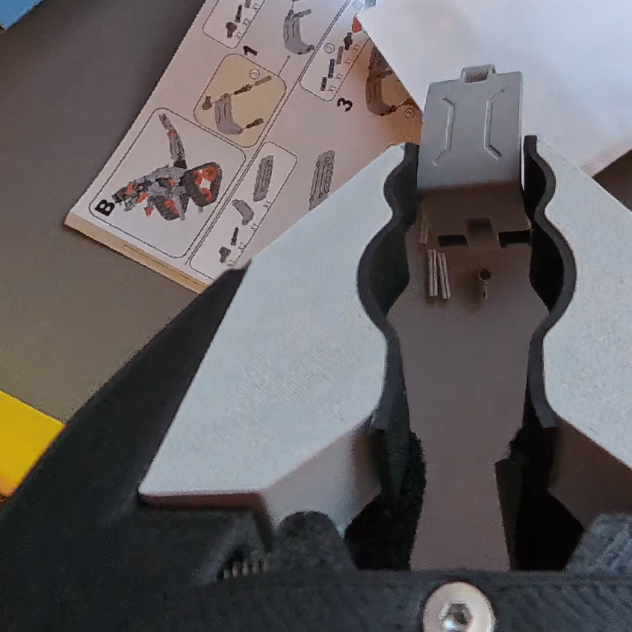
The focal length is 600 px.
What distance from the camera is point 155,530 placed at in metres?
0.072

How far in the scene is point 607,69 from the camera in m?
0.262

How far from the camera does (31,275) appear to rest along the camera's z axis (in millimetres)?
316

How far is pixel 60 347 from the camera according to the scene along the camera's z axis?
0.315 m

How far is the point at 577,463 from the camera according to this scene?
6.8 cm

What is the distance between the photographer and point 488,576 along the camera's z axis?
2.21 inches

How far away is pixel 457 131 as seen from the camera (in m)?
0.132
